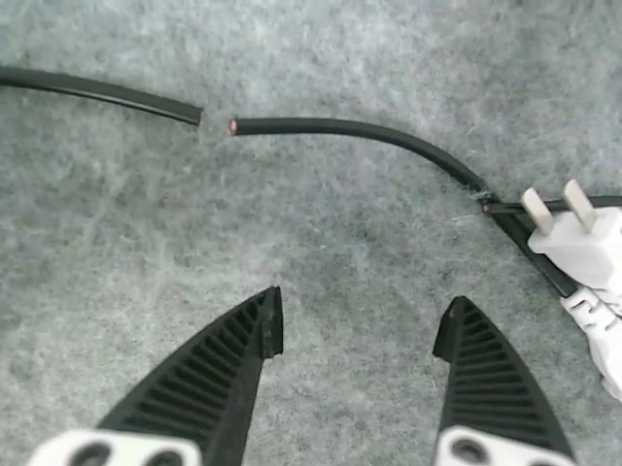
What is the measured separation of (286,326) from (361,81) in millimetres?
81

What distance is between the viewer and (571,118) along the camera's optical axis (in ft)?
0.463

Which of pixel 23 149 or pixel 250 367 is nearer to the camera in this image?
pixel 250 367

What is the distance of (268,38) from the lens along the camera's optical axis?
133 millimetres

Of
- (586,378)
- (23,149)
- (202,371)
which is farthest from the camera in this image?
(586,378)

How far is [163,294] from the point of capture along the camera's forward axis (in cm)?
13.9

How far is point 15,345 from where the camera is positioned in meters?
0.138

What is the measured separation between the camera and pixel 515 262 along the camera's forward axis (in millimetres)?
145

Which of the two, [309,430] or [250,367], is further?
[309,430]

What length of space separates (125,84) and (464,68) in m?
0.103

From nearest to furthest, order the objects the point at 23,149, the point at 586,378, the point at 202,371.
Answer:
the point at 202,371 < the point at 23,149 < the point at 586,378

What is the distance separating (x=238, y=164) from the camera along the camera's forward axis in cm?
13.6

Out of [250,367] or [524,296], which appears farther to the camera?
[524,296]

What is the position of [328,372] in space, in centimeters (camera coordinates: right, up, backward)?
(0.3, -4.6, -14.5)

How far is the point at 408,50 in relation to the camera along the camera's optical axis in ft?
0.445

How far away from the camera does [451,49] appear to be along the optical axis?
5.37 inches

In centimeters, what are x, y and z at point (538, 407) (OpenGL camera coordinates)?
(4.3, -3.4, -8.7)

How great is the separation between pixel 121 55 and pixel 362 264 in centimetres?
9.7

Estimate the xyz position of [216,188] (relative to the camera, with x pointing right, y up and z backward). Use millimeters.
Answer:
(-33, 14, -136)

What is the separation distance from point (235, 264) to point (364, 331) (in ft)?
0.156

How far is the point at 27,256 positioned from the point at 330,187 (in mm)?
96

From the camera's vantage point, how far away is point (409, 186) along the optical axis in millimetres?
140

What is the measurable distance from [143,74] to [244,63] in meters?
0.030
